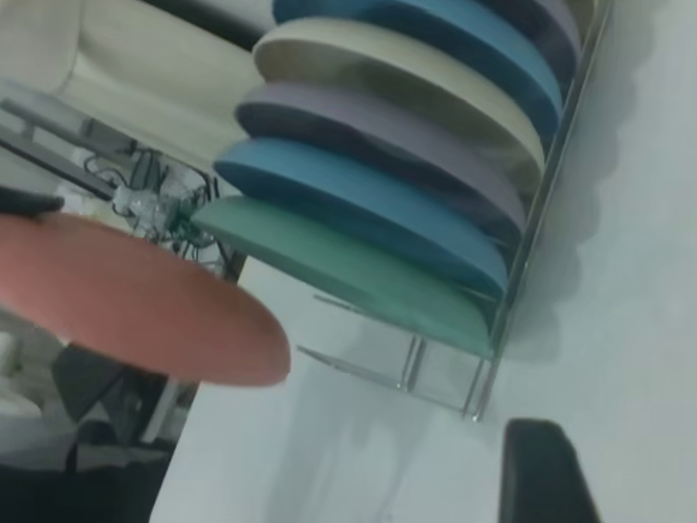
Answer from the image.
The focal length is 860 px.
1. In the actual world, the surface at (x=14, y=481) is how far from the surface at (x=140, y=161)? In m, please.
0.838 meters
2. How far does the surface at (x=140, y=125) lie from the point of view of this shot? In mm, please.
1011 millimeters
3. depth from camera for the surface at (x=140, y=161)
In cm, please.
215.4 centimeters
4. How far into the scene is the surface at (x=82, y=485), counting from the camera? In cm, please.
210.3 centimeters
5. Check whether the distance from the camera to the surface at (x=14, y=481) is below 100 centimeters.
No
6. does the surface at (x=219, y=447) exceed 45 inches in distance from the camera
No
